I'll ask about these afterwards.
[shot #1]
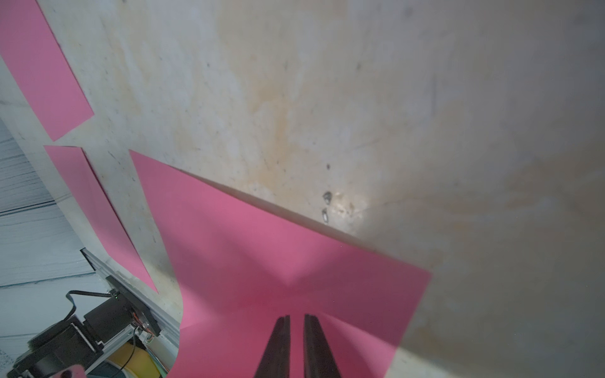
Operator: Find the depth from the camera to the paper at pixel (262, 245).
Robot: 0.105 m.
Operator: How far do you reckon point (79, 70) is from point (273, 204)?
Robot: 0.166 m.
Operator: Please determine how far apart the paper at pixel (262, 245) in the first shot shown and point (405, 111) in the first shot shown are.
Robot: 0.081 m.
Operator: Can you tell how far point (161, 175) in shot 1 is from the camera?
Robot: 0.137 m.
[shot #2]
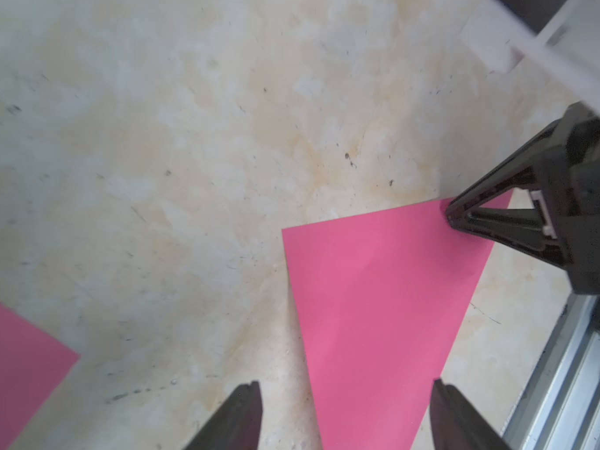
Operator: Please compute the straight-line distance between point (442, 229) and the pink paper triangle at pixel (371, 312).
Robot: 0.078 m.
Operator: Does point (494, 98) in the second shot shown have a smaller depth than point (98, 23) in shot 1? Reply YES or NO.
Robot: NO.
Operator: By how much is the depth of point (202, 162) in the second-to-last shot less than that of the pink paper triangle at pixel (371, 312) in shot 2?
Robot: 0.085 m.
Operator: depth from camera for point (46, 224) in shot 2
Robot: 0.176 m.
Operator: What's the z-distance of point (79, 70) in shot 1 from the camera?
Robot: 0.140 m.
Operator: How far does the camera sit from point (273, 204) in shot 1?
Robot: 0.089 m.
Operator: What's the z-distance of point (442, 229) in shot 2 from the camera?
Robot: 0.206 m.
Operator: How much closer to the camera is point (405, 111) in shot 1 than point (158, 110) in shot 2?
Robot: 0.139 m.
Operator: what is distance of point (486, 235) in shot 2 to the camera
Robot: 0.179 m.
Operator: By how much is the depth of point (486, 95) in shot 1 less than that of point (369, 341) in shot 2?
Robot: 0.147 m.
